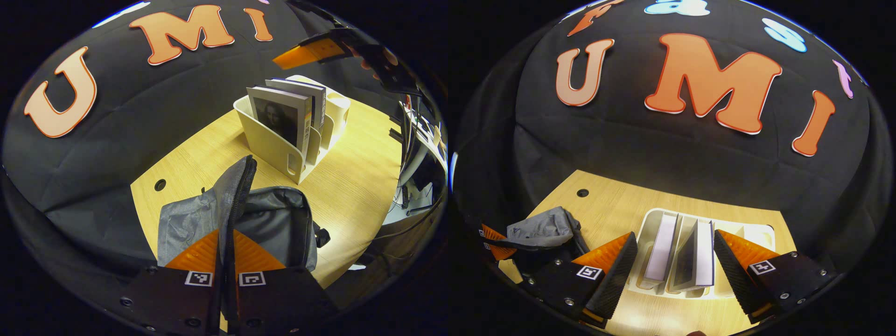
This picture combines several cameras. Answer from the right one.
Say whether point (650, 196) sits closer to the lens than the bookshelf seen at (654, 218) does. no
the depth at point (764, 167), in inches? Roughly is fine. approximately 19 inches
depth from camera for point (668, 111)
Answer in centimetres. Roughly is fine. approximately 41 centimetres
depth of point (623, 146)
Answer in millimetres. approximately 515 millimetres
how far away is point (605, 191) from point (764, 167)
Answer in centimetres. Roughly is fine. approximately 63 centimetres
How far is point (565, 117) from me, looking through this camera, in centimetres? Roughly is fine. approximately 46 centimetres
